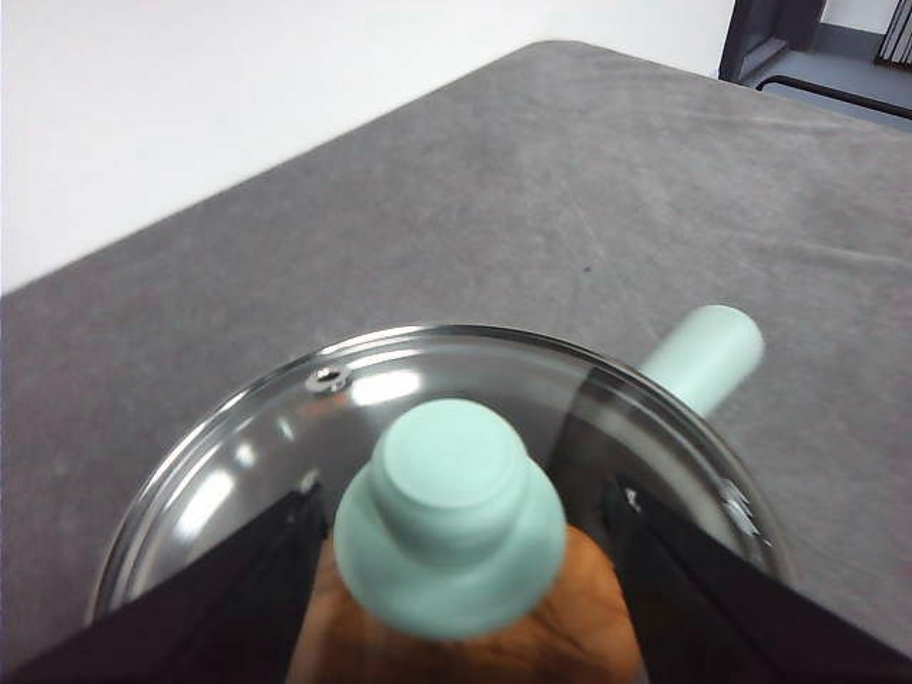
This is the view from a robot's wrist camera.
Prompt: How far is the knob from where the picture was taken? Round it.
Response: 5 inches.

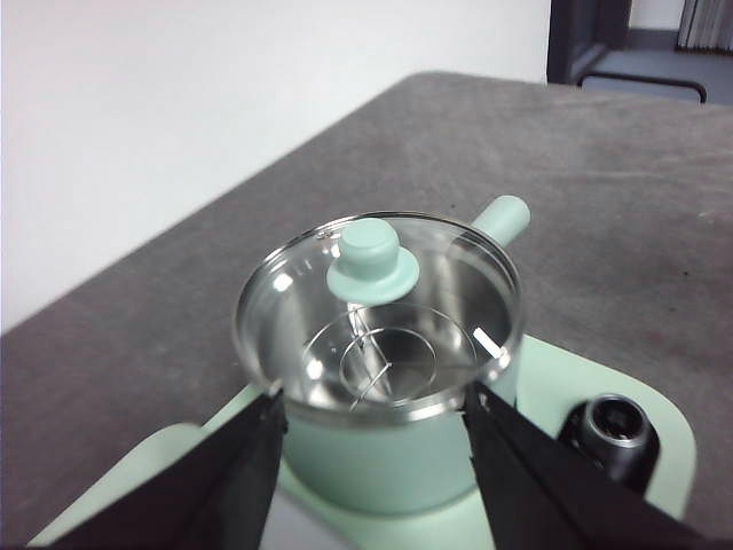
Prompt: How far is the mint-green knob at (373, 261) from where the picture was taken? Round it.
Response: 10 inches.

